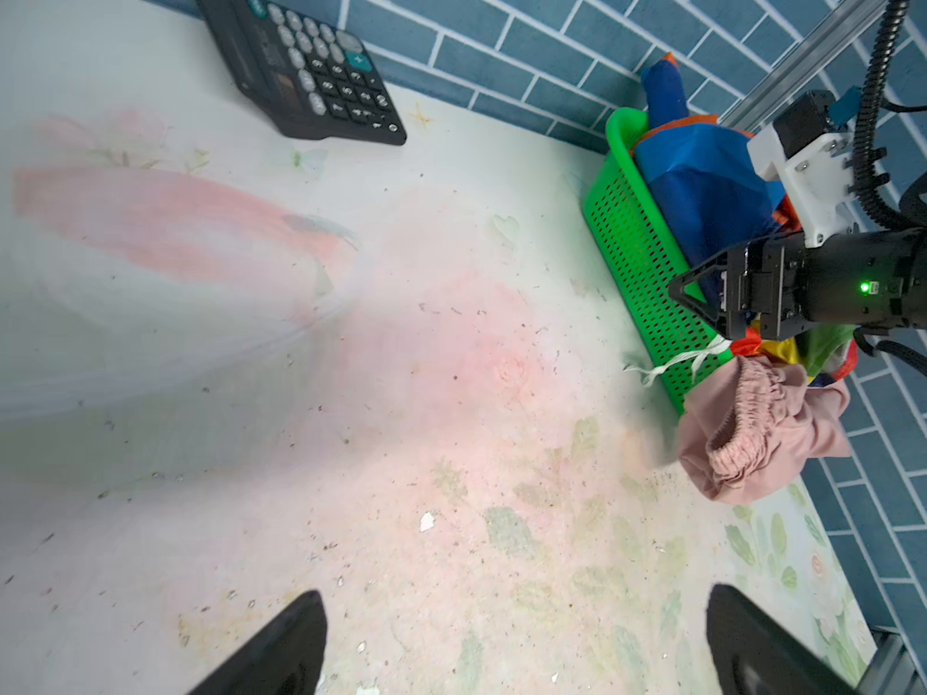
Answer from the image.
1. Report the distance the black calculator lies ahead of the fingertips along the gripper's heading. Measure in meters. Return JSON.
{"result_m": 0.320}
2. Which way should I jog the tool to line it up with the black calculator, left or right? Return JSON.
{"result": "left"}
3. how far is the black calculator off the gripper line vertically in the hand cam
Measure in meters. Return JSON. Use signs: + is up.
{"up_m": 0.156}
